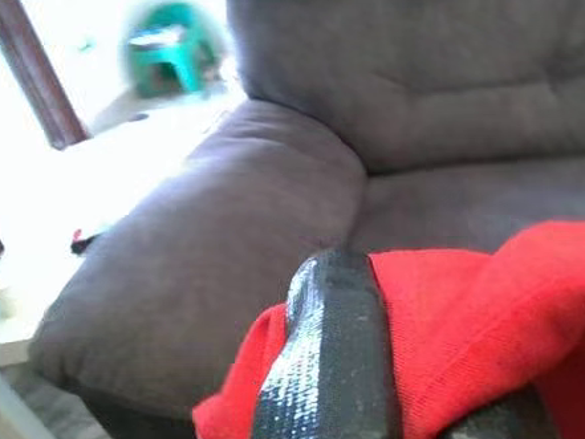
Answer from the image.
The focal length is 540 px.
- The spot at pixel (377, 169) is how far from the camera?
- The camera sees the spot at pixel (377, 169) at a depth of 90.2 centimetres.
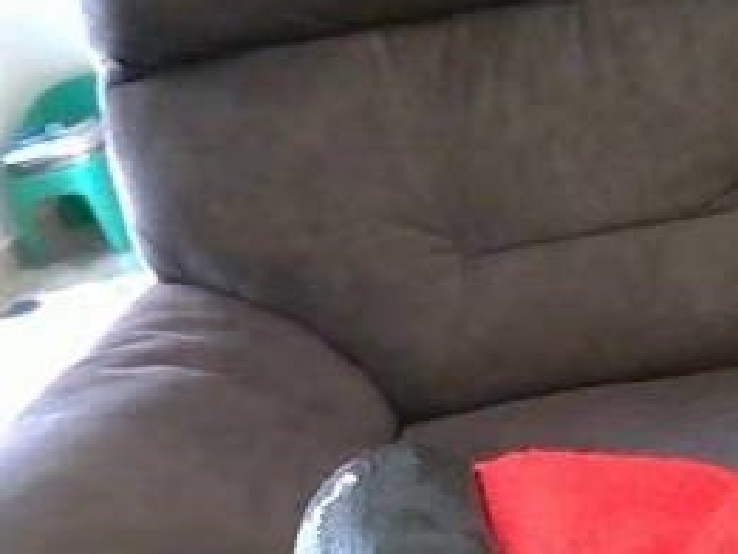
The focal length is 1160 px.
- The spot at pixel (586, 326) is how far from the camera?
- The camera sees the spot at pixel (586, 326) at a depth of 89.9 centimetres.
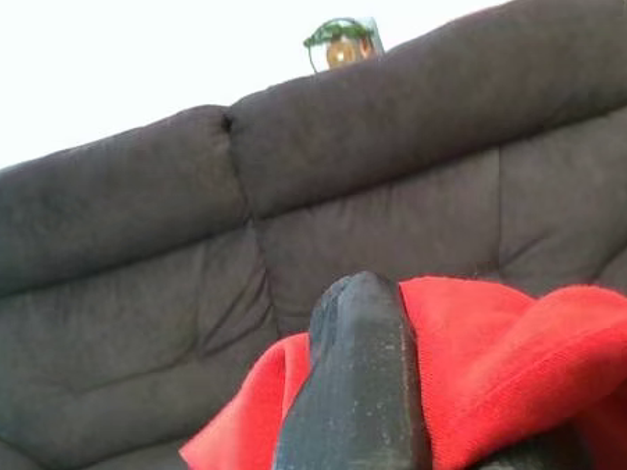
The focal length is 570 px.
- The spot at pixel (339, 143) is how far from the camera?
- The camera sees the spot at pixel (339, 143) at a depth of 89.3 centimetres.
